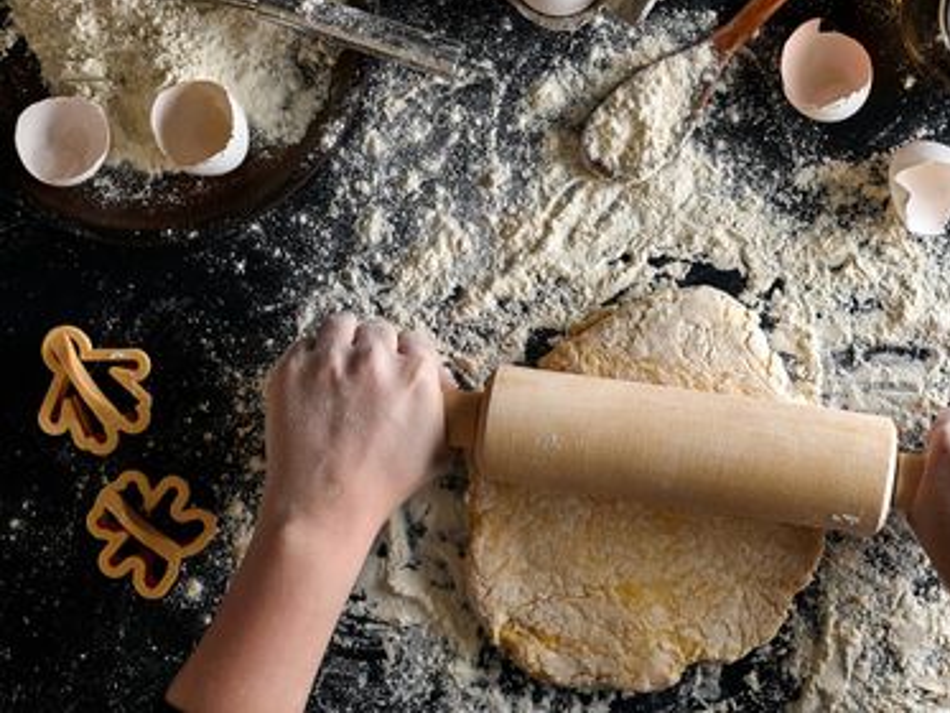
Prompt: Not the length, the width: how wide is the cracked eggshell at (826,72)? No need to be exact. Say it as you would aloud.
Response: Four centimetres

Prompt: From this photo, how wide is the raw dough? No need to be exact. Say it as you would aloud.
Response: Sixteen centimetres

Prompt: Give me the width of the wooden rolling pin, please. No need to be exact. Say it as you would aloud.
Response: Five centimetres

